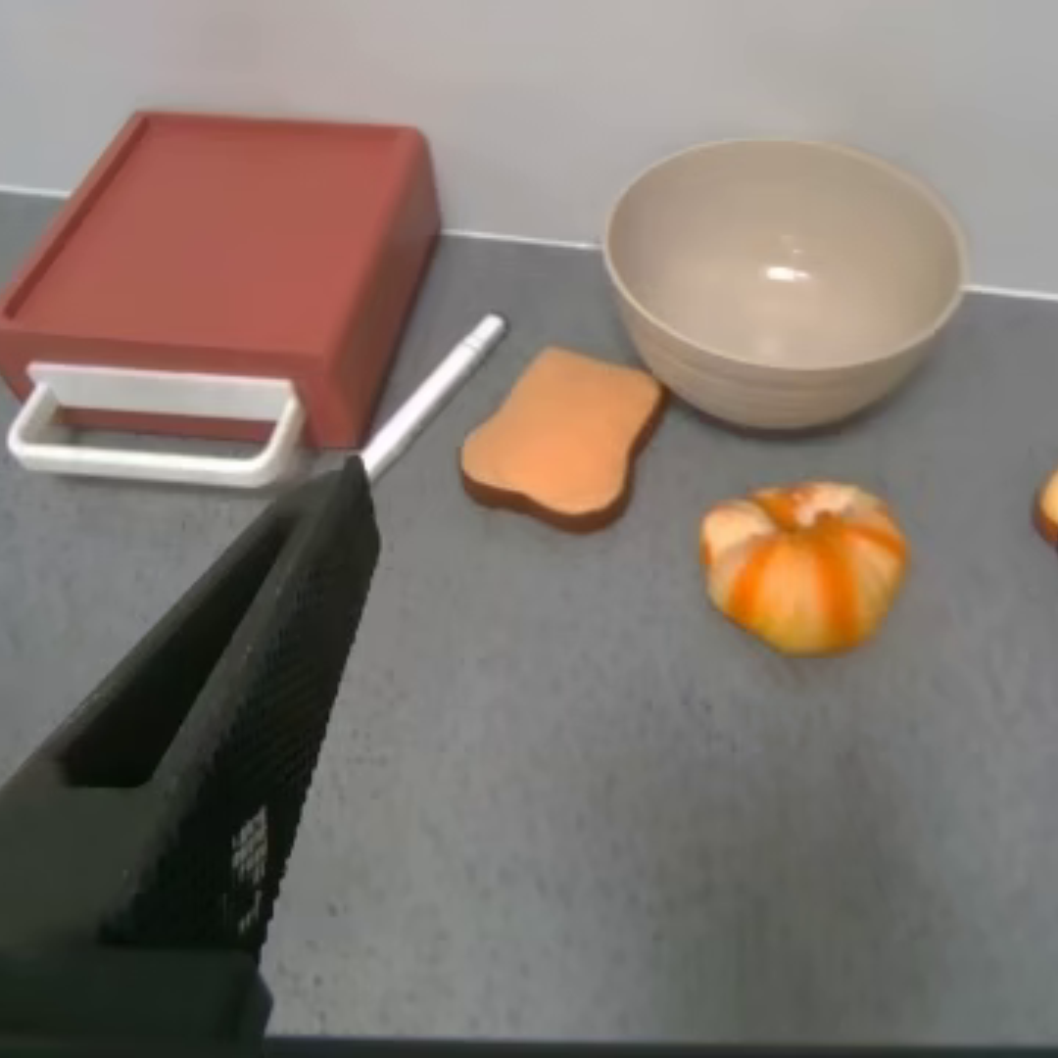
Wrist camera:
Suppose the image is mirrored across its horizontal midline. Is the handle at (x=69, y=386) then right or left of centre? Left
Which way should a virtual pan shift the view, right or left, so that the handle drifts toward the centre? Left
